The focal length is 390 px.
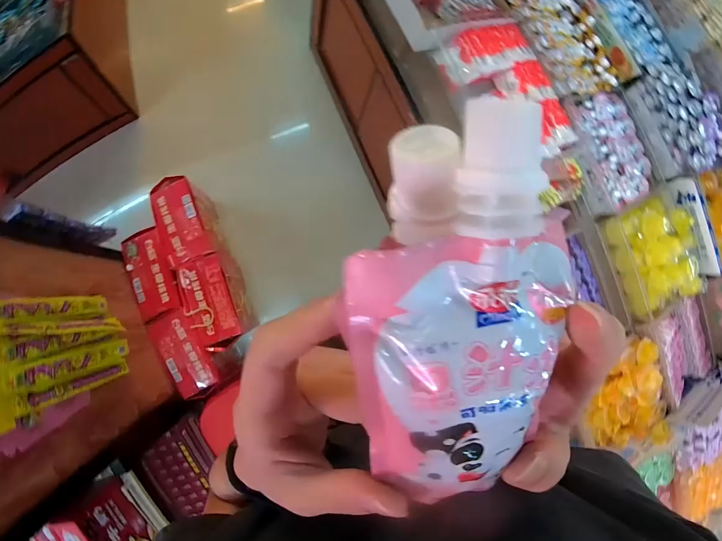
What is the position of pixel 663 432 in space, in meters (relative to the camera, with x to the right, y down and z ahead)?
(0.796, 0.476, 0.739)

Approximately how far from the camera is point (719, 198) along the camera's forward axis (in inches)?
26.51

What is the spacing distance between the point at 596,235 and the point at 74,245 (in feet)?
4.991

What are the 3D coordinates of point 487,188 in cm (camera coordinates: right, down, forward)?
(2.4, -1.5, 6.9)

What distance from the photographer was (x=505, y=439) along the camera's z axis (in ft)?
0.316

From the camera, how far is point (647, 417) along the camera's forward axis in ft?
2.448

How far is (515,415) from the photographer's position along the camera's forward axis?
91mm

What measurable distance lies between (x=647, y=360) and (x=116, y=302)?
150.2 centimetres

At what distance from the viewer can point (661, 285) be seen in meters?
0.741

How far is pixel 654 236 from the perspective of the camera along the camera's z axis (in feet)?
2.439

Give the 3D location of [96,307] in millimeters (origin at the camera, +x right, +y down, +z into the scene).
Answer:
(-626, 97, 741)

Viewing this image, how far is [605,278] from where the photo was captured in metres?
0.868

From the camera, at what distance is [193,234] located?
110.1 cm

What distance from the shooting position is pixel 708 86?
0.688 meters

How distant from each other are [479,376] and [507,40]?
0.913 m
